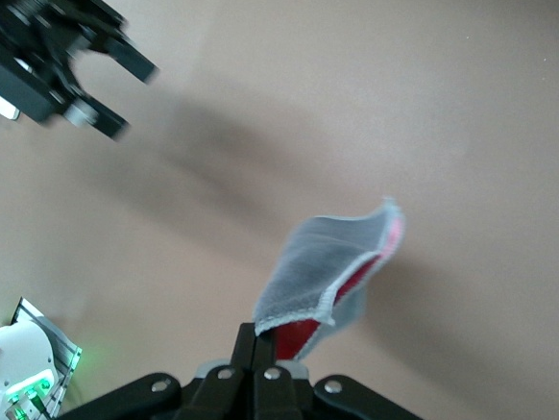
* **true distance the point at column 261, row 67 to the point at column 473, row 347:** 0.511 metres
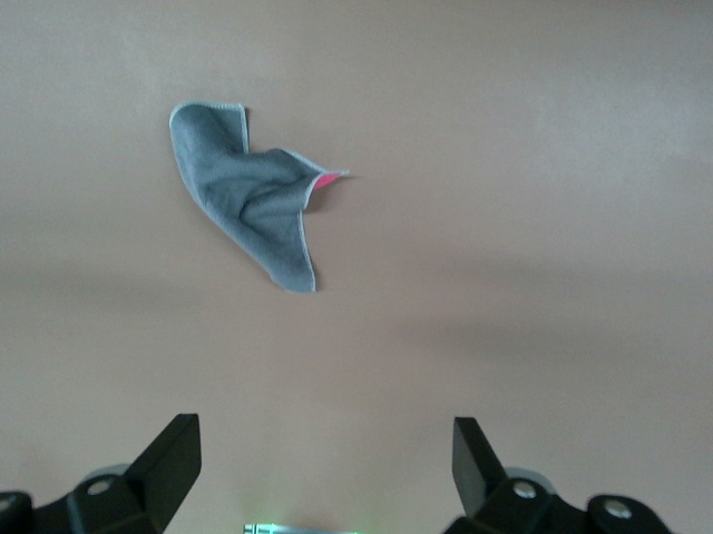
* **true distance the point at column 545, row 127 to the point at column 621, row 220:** 0.160 metres
